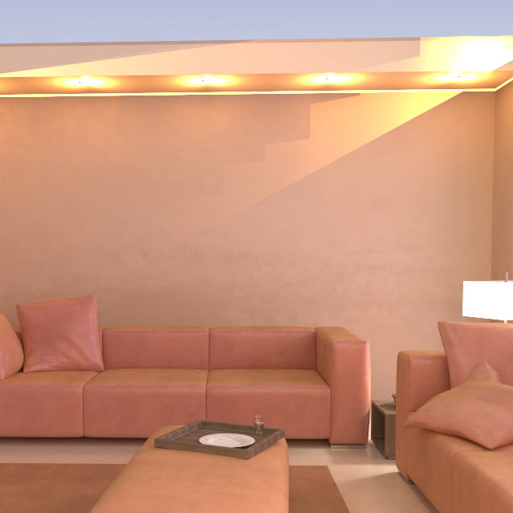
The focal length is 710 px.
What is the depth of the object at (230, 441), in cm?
305.5
